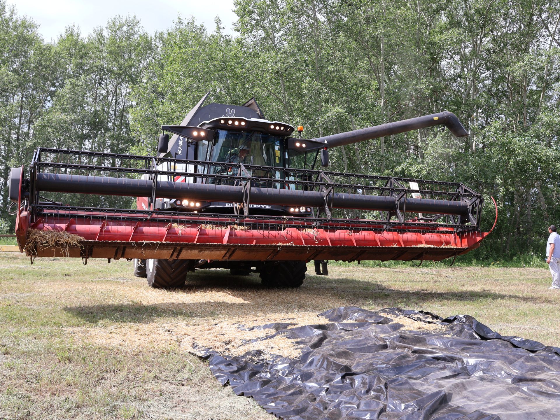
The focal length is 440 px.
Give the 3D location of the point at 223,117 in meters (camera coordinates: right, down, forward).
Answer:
(-1.01, -1.66, 7.98)

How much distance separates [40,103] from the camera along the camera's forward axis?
36.8m

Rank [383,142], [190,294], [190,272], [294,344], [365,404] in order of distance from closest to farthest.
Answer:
1. [365,404]
2. [294,344]
3. [190,294]
4. [190,272]
5. [383,142]

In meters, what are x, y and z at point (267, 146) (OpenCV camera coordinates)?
(-0.23, -1.21, 8.46)

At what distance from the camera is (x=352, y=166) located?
25156 millimetres

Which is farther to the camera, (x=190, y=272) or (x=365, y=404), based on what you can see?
(x=190, y=272)

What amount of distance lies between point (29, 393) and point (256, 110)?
852cm

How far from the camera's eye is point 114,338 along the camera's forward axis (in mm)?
4723

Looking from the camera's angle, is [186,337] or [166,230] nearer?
[186,337]

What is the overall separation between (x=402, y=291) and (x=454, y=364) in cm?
561

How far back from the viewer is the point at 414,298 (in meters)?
7.98

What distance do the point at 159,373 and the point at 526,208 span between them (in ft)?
78.6

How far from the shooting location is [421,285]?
10422 millimetres

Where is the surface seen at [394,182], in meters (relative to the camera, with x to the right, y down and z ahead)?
(2.10, -0.50, 8.16)

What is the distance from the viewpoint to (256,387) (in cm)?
341

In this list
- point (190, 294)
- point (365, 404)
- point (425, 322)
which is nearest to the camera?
point (365, 404)

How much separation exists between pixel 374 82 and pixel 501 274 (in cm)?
1438

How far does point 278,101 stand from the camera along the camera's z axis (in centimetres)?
2505

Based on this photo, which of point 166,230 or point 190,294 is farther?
point 190,294

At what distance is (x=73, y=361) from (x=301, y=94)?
2107 cm

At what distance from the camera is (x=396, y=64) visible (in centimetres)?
2397

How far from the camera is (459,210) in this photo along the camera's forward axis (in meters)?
8.16

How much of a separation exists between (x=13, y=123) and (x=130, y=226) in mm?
34539
